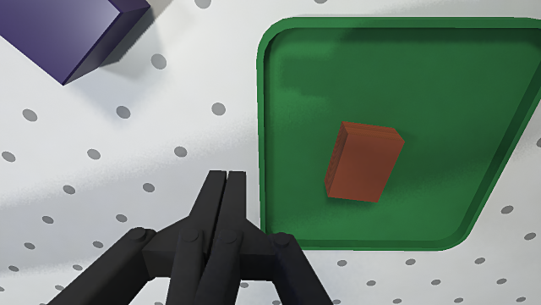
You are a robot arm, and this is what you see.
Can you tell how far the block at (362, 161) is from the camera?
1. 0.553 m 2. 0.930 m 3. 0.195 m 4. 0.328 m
3. 0.195 m
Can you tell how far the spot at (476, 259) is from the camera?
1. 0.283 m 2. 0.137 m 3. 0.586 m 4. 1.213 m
1. 0.283 m
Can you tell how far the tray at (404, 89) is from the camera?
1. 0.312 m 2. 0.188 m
2. 0.188 m
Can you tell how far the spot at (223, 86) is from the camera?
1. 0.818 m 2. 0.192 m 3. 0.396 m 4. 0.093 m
2. 0.192 m
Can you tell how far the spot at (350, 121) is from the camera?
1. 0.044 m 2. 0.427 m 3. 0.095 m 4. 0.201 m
4. 0.201 m
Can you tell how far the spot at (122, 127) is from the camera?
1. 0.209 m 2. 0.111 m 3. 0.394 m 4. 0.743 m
1. 0.209 m
